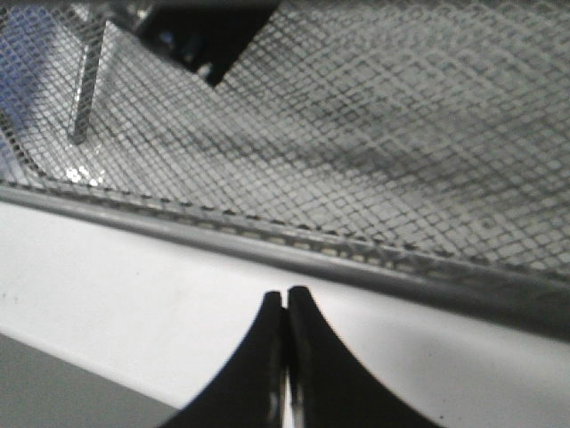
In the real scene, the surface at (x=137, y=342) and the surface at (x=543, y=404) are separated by 17.8 cm, point to point.
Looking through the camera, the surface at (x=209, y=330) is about 20.9 cm away.
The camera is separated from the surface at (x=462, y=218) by 17.7 cm.
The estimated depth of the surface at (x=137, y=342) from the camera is 22.2 cm.
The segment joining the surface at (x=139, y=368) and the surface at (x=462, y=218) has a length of 16.8 cm.
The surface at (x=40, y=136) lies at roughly 21.4 cm from the camera.
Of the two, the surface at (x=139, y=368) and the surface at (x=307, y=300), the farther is the surface at (x=139, y=368).
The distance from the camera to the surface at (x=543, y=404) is 15.6 cm.
